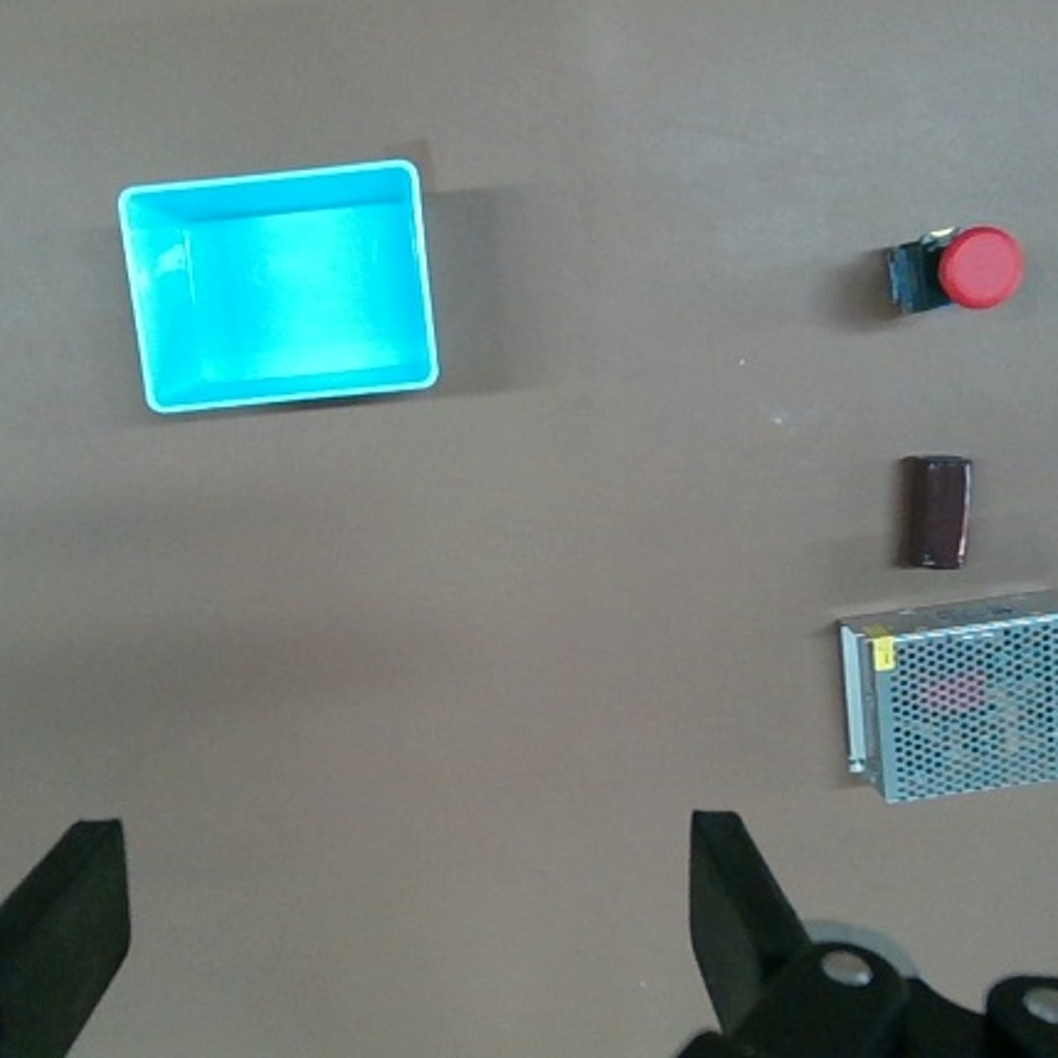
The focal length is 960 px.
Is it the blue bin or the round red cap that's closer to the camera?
the round red cap
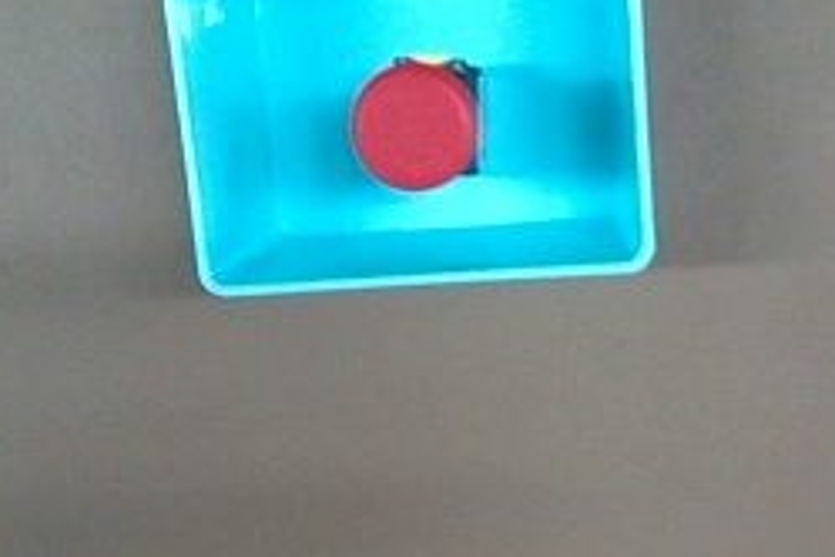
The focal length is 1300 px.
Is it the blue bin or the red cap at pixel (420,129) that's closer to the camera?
the red cap
